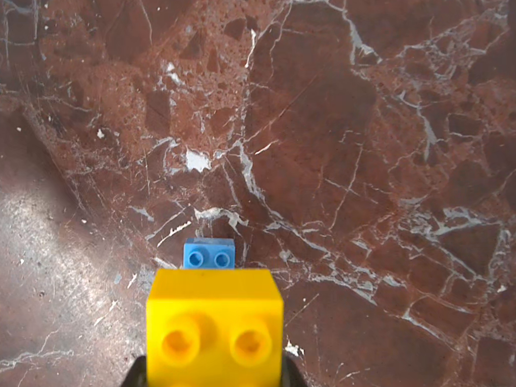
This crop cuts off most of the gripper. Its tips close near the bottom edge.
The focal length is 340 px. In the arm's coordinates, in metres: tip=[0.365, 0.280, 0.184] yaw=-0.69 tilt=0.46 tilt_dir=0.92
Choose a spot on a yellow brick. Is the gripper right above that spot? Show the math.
Yellow brick: pixel (213, 311)
Where the gripper would land: (212, 371)
Error right in the picture ≈ 0.000 m
Error up in the picture ≈ 0.021 m
Picture right, in the arm's axes = (cos(yaw), sin(yaw)) = (cos(-0.69), sin(-0.69)) = (0.771, -0.637)
Picture up, in the arm's axes = (-sin(yaw), cos(yaw)) = (0.637, 0.771)
Move = error right · picture right + error up · picture up = 0.000 · (0.771, -0.637) + 0.021 · (0.637, 0.771) = (0.013, 0.016) m
New position = tip + move = (0.365, 0.280) + (0.013, 0.016) = (0.378, 0.296) m
Length of the move = √(0.013² + 0.016²) = 0.021 m
Lined up (within 0.02 m)? 0.021 ≥ 0.02, so no
